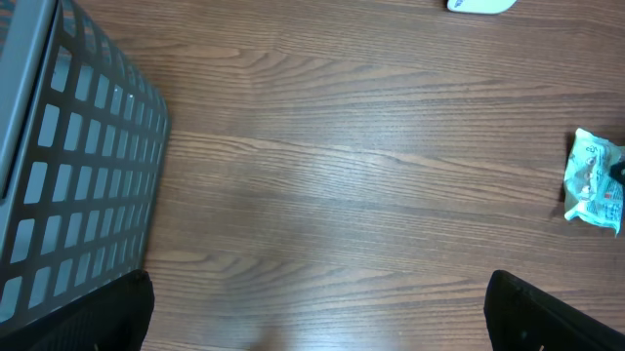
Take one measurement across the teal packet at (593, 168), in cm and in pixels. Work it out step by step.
Real size ~ 12.2 cm
Opposite edges: (592, 223), (595, 137)
Size in pixels = sqrt((595 - 592)**2 + (223 - 137)**2) = 86 px
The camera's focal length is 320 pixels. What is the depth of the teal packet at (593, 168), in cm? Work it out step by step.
Distance from the camera = focal length * real size / size in pixels = 320 * 12.2 / 86 = 45.4 cm
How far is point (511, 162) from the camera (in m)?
0.443
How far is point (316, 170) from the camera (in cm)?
43.6
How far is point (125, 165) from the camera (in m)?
0.309
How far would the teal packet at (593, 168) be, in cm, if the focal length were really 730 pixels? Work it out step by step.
Distance from the camera = focal length * real size / size in pixels = 730 * 12.2 / 86 = 103.6 cm
